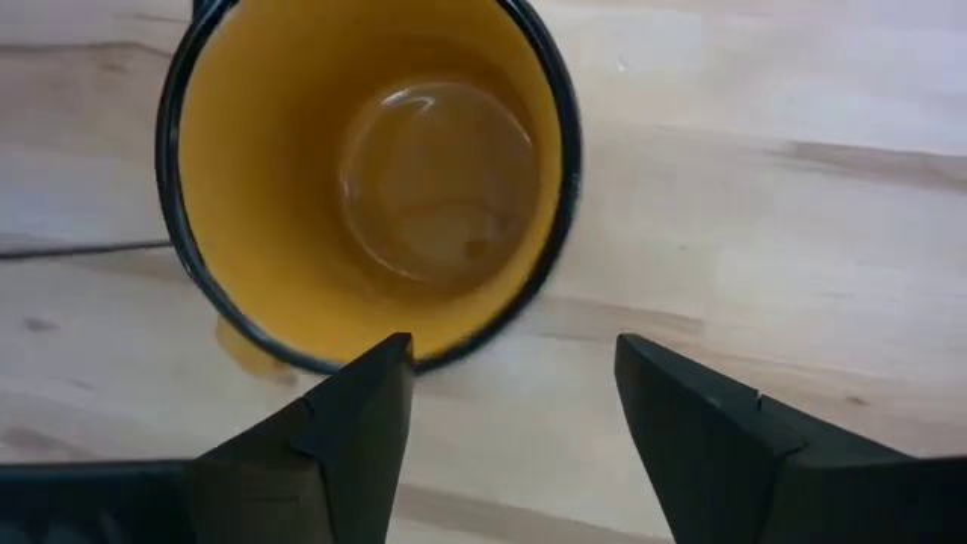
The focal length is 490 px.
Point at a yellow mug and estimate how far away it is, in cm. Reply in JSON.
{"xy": [367, 153], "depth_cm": 21.6}
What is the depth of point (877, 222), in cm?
19.8
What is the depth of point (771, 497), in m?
0.062
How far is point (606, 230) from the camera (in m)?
0.212
